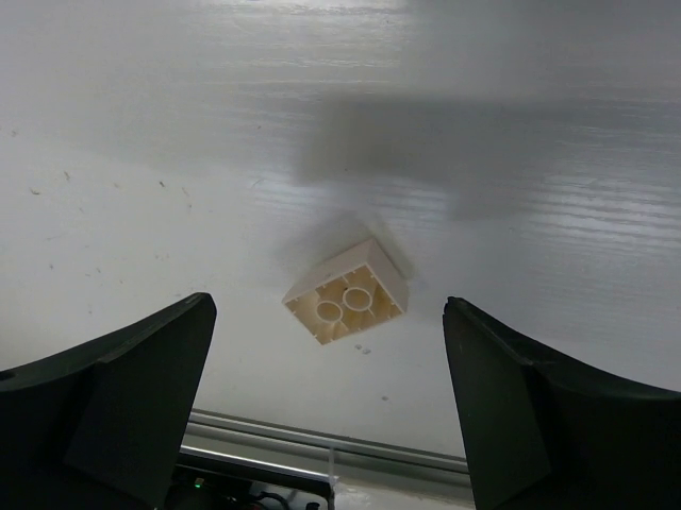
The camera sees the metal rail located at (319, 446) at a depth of 28.8 centimeters.
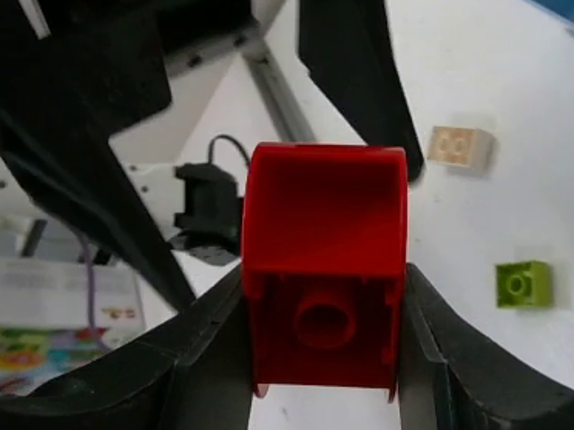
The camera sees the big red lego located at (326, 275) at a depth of 12.1 centimeters.
